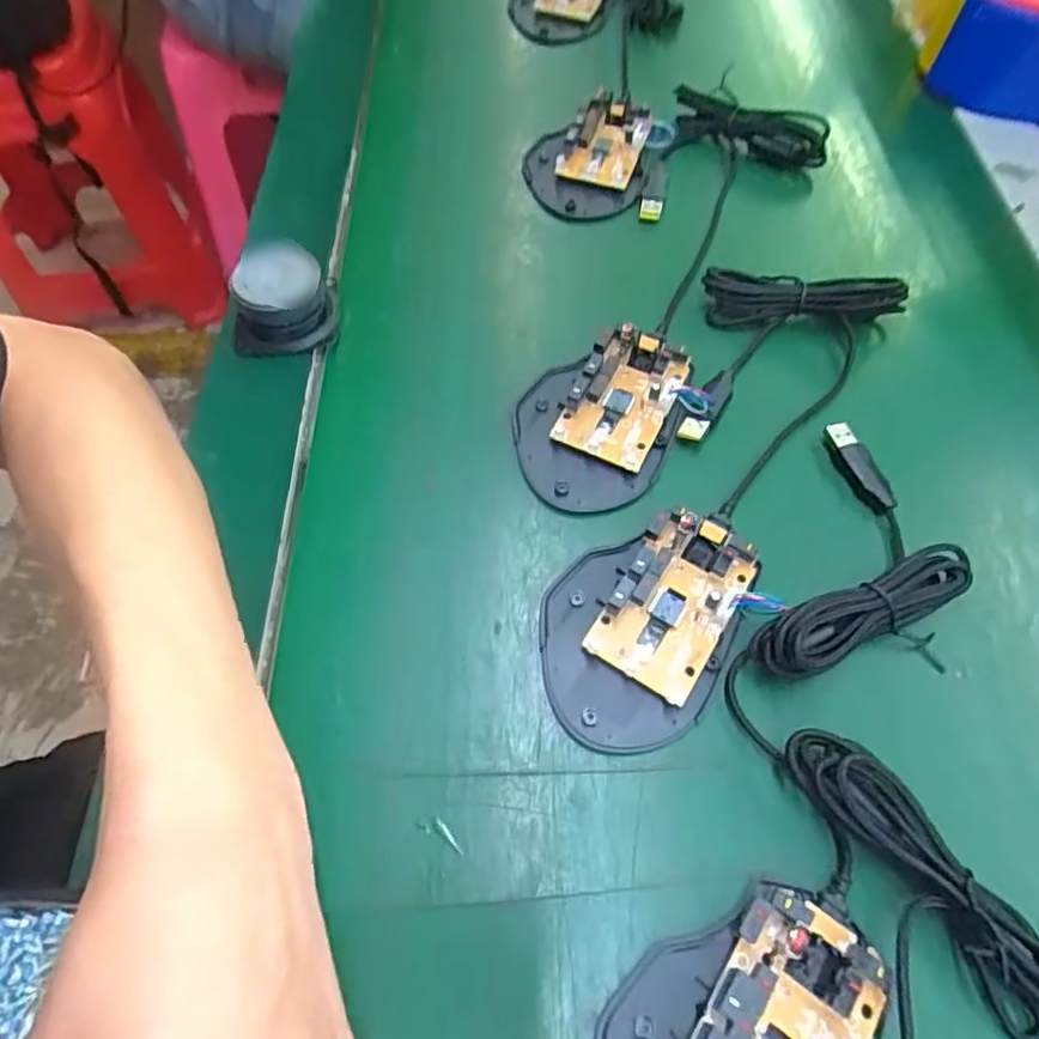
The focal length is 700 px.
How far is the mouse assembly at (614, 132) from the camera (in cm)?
42.0
